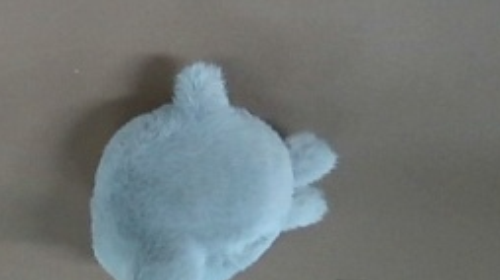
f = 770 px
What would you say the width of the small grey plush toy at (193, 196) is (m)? 0.092 metres
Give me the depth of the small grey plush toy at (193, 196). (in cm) 29.8 centimetres
